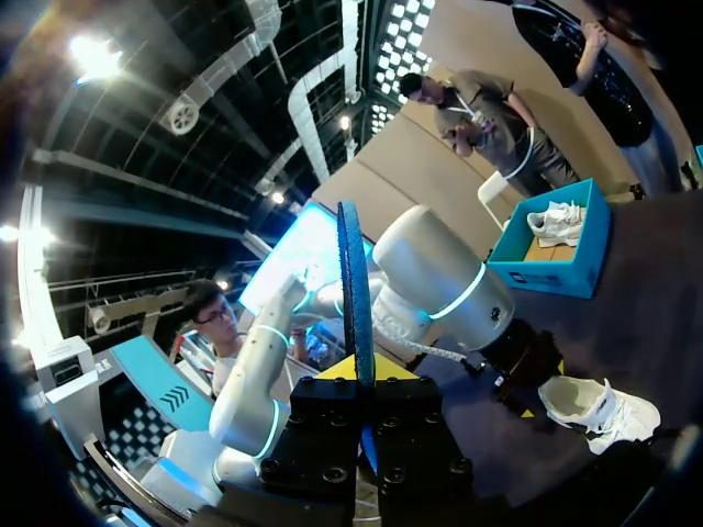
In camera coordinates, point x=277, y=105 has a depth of 3.81 metres.
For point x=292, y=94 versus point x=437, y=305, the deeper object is point x=292, y=94.
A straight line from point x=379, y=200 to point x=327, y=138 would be 4.96 metres long.
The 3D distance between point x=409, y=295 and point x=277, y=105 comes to 5.42 metres.
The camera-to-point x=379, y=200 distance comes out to 2.10 metres.
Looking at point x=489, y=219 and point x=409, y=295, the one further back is point x=489, y=219.
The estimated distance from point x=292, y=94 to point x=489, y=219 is 4.54 metres.
